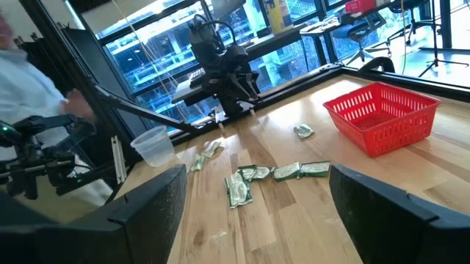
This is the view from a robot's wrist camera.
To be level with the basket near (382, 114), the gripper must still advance 32.8 cm.
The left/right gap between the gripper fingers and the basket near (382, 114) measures 25.7 cm right.
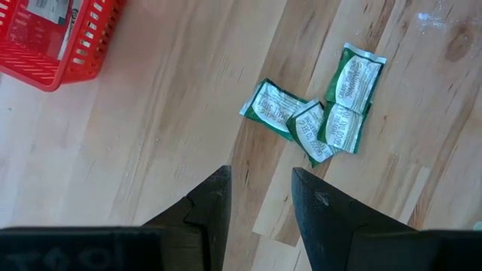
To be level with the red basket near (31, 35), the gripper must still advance 13.5 cm.
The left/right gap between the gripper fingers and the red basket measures 19.8 cm left.
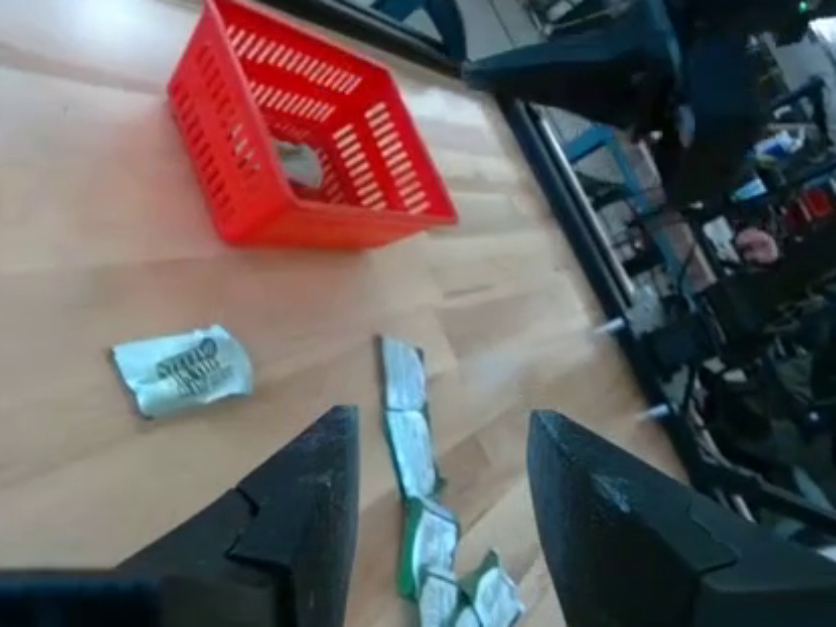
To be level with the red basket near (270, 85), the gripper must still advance 28.8 cm.
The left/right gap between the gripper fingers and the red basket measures 7.9 cm left.
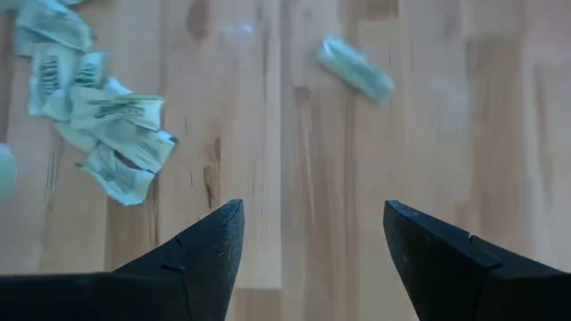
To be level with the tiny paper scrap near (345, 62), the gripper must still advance 12.5 cm.
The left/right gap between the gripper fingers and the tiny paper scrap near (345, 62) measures 3.0 cm right.
